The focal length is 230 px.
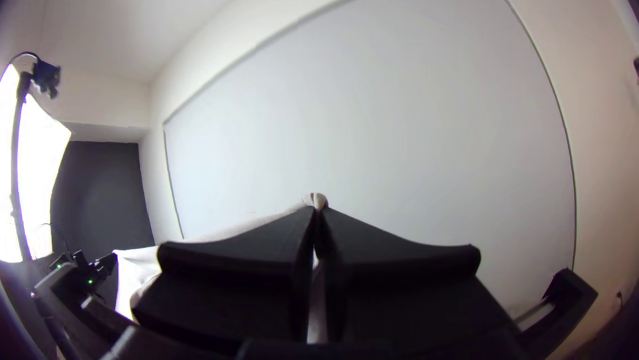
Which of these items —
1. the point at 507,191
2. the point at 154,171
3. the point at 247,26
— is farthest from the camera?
the point at 154,171

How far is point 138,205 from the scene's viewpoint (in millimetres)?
1380

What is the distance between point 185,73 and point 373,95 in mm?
1091

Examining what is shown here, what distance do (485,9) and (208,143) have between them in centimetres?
127.6

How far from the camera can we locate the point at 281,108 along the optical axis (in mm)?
823

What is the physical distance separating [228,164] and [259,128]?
0.229 m

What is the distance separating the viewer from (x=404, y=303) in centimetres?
3.4

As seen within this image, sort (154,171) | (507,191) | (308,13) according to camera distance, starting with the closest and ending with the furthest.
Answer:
(507,191) → (308,13) → (154,171)

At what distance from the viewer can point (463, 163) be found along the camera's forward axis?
563 mm

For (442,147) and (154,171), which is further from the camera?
(154,171)

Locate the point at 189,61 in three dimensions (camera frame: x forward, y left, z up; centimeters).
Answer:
(111.2, 75.6, 53.0)

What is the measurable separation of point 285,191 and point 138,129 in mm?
1418

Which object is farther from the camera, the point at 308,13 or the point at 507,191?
the point at 308,13

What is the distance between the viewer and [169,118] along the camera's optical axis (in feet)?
3.924

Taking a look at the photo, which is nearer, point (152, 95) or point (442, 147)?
point (442, 147)

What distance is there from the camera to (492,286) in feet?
1.605

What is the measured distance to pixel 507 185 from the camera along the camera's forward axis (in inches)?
19.59

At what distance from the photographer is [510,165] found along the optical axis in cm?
49.4

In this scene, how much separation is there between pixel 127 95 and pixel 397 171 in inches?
75.00

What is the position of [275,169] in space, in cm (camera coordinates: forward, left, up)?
(83.4, 15.9, -6.2)

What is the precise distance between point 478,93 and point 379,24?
389 millimetres

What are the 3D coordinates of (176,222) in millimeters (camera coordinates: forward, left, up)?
(1175, 878, -435)

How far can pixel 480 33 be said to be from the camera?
51.5cm
